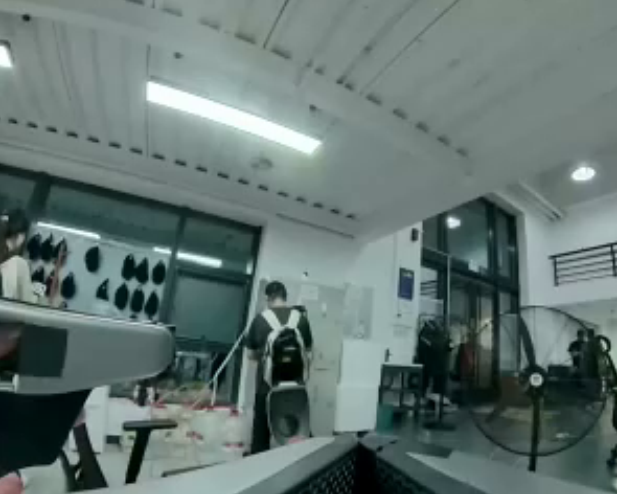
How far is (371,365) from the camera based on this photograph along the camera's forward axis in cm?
335.1

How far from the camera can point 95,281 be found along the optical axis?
3143 millimetres

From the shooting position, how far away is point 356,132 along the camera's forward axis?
2562mm

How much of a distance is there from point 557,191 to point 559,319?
21.787 feet

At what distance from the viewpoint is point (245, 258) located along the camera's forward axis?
3936 millimetres

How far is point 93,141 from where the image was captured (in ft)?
10.112

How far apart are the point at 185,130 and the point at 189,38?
1.207 m

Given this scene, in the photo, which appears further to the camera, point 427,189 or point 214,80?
point 427,189

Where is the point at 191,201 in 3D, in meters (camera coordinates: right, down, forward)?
(-1.358, -0.529, 3.649)

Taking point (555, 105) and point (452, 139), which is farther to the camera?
point (452, 139)

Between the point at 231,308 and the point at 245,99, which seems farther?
the point at 231,308

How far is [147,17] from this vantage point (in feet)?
5.424

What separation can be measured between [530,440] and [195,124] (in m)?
3.387

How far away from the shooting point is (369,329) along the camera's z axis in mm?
3654

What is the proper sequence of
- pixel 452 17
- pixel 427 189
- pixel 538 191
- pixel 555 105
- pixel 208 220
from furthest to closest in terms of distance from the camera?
pixel 538 191
pixel 208 220
pixel 427 189
pixel 555 105
pixel 452 17

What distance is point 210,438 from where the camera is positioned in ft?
8.470

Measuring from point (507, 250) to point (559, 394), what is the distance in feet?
20.294

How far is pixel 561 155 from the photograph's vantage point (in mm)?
1844

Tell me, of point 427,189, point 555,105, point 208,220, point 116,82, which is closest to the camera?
point 555,105

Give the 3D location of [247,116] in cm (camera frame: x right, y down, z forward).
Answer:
(-39.8, -83.5, 199.1)

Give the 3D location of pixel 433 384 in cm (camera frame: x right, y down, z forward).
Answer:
(180.1, 199.9, 407.8)

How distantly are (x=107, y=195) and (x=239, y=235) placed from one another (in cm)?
162.3

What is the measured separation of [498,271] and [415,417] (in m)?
4.018
